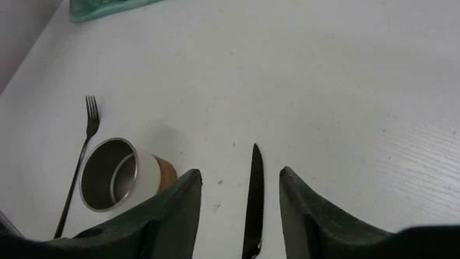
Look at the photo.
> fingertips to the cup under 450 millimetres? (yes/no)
Yes.
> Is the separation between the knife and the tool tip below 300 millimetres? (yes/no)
Yes.
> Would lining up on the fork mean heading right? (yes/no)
No.
